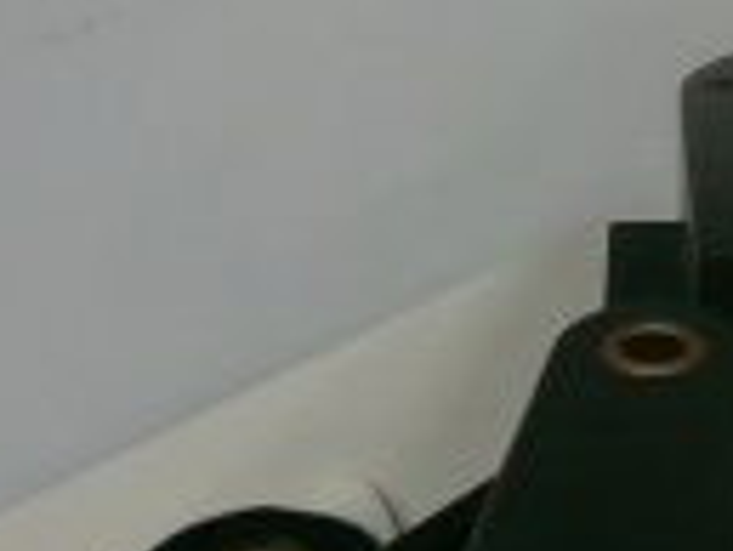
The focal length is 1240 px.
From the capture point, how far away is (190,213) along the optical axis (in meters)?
0.165

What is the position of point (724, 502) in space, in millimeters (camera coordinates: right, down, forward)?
(18, 12, 62)

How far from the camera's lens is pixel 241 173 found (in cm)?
16.7

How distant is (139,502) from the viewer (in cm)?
11.5

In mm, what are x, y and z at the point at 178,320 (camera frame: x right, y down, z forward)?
(-21, 5, 158)

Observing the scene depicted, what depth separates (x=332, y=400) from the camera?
0.378 feet

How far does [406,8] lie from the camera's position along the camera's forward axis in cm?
17.3

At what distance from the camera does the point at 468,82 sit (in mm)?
166

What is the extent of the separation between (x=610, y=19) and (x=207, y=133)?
0.055 metres

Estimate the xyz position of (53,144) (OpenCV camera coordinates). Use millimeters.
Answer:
(-39, -17, 175)

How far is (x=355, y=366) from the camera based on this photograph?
0.381 feet

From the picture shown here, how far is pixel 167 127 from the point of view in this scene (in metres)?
0.172

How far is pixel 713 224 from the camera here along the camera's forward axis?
0.084 metres

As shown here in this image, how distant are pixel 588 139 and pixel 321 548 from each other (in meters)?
0.099
